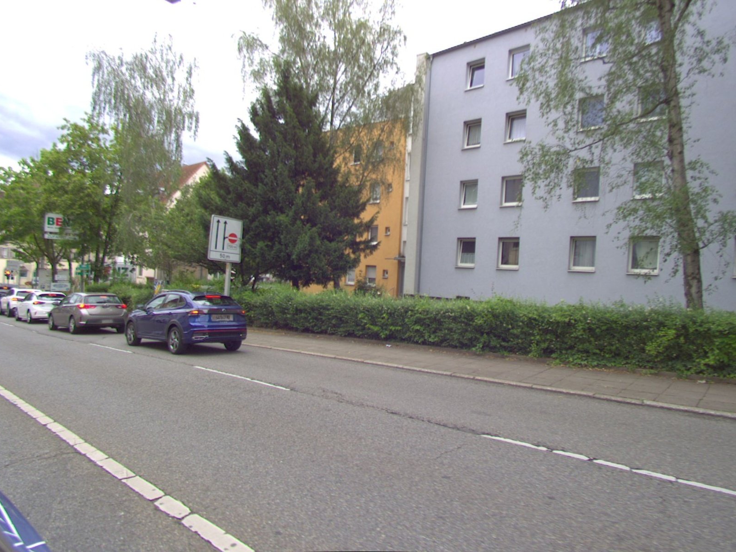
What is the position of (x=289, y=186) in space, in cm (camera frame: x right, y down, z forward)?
(-298, -330, 1733)

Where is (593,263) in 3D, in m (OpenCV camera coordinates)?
(8.96, -0.48, 18.38)

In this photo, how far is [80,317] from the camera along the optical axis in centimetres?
1550

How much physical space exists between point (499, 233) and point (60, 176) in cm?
2969

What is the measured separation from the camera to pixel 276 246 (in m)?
19.3

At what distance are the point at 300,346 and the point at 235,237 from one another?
20.5ft

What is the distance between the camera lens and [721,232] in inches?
365

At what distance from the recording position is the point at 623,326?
29.0 ft

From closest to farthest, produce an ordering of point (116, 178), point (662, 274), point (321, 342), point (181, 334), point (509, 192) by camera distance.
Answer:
point (181, 334)
point (321, 342)
point (662, 274)
point (509, 192)
point (116, 178)

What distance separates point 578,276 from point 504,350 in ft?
31.3

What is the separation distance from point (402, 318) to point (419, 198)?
40.5ft

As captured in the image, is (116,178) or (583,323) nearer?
(583,323)

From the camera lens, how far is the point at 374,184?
1983cm

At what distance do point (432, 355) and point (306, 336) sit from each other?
207 inches

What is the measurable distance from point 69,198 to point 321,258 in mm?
22197

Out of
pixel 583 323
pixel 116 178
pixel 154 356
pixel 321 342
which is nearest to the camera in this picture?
pixel 583 323

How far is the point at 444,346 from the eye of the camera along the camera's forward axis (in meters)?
11.6

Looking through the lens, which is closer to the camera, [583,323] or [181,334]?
[583,323]

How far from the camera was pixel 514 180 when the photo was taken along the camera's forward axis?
2039 centimetres

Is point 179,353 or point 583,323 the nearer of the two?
point 583,323

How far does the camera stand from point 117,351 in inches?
489

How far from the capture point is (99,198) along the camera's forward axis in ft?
88.7

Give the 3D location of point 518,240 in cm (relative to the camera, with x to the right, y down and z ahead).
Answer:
(660, -150, 2022)
